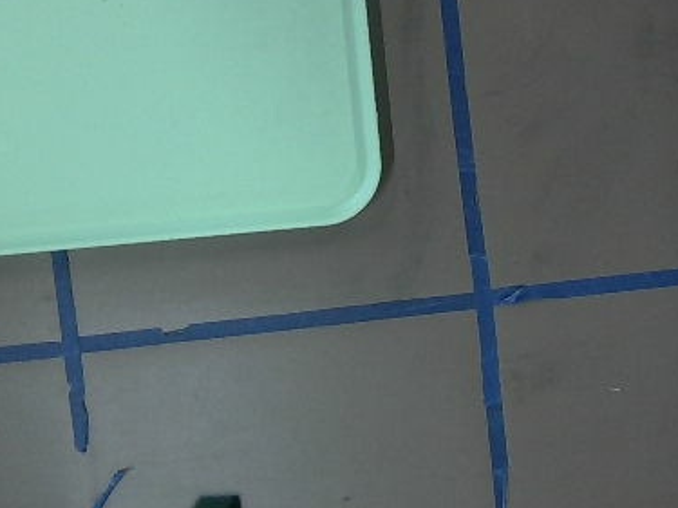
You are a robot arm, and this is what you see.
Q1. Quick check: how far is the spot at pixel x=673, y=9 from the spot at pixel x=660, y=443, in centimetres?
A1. 25.6 centimetres

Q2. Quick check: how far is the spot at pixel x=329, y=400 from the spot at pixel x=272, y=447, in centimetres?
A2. 4.5 centimetres

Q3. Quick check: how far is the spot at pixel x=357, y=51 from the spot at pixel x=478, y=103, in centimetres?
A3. 7.7 centimetres

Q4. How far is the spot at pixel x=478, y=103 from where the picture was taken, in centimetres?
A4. 48.1 centimetres

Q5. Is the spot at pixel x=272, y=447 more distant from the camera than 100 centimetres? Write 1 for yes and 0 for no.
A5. 0

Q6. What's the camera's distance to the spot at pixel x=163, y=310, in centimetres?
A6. 51.3 centimetres

